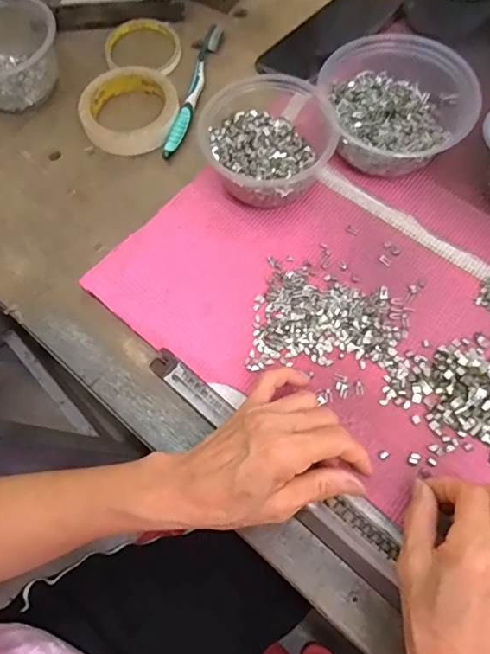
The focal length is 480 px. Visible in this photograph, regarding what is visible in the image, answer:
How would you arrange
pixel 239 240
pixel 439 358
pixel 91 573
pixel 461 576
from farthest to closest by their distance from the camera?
pixel 91 573
pixel 239 240
pixel 439 358
pixel 461 576

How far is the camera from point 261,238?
0.433 meters

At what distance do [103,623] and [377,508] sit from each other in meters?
0.345

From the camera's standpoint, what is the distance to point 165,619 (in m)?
0.527

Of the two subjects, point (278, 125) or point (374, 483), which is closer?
point (374, 483)

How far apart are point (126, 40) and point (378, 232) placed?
1.201 ft

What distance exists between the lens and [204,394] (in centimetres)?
37.4

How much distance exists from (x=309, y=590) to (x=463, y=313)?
0.246 metres

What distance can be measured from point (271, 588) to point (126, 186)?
1.549ft

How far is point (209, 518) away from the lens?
0.989 ft

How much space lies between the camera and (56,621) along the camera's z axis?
487 millimetres

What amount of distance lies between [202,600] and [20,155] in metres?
0.520

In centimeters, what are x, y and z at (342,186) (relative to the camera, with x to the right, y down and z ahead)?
(9.0, -13.0, 45.0)

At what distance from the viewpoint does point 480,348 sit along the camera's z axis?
38.8 centimetres

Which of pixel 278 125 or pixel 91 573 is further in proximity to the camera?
pixel 91 573

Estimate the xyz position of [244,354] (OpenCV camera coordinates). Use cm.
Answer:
(-0.1, 2.2, 39.0)

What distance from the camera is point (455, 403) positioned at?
36.8 cm

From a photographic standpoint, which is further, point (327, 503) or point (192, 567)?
point (192, 567)

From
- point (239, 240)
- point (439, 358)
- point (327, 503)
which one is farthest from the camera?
point (239, 240)

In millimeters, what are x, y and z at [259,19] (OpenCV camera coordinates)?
(17, -353, 560)

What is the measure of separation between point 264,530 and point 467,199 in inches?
13.42

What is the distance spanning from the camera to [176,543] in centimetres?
55.9

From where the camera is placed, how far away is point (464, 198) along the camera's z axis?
0.449 metres
